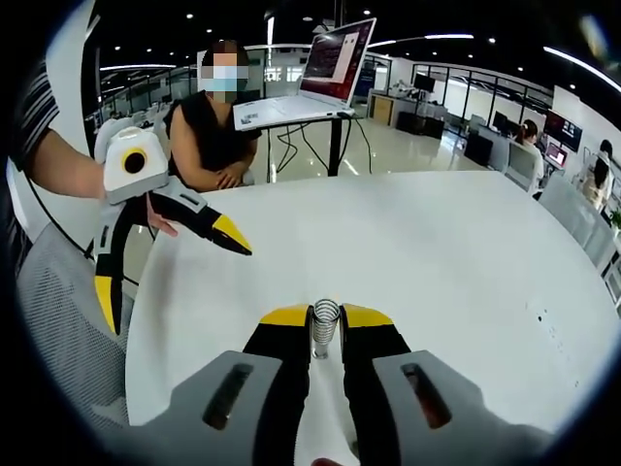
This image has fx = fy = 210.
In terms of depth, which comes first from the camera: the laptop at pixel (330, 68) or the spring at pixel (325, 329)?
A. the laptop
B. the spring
B

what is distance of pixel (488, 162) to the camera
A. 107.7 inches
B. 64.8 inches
A

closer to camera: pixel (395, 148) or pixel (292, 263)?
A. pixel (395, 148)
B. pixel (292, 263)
B

